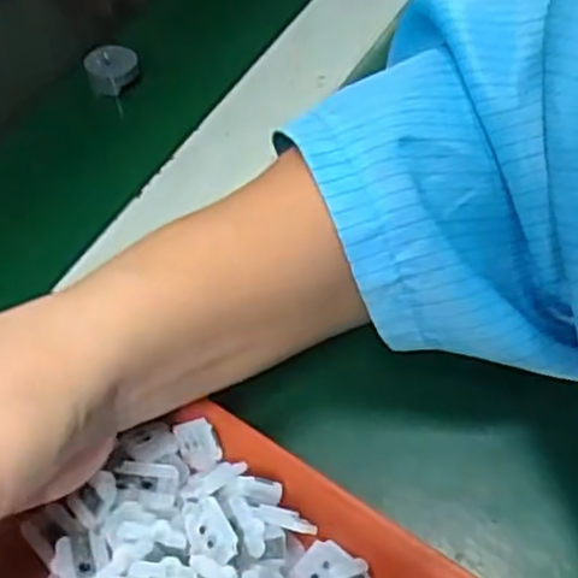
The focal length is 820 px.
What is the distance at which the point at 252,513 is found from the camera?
0.249m

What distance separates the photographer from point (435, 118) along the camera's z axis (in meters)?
0.274

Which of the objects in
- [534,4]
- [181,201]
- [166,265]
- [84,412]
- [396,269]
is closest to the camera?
[84,412]

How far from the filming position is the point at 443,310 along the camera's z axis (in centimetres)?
26.5

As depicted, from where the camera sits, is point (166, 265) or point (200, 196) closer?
point (166, 265)

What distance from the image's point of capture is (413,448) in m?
0.288

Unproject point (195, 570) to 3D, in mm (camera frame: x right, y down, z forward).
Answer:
(-28, 85, 241)

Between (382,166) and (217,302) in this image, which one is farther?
(382,166)

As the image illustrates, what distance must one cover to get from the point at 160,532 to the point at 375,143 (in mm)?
140

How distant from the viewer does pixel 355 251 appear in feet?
0.855

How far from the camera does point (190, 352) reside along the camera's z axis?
9.43 inches

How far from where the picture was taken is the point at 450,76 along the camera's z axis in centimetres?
28.3

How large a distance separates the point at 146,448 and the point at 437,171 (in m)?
0.135

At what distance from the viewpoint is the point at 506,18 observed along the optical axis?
28.8 cm

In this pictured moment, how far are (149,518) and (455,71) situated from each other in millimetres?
179

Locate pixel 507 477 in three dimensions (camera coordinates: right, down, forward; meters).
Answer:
(0.075, 0.065, 0.277)

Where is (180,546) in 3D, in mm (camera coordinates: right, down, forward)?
(-34, 80, 249)

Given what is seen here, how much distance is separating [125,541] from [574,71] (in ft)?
0.643

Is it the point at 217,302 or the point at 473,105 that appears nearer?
the point at 217,302

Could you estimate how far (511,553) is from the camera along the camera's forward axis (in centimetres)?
25.8

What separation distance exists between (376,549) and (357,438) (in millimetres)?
49

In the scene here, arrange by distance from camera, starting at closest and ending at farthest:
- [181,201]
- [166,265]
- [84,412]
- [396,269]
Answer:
[84,412], [166,265], [396,269], [181,201]

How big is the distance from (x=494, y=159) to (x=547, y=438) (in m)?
0.099
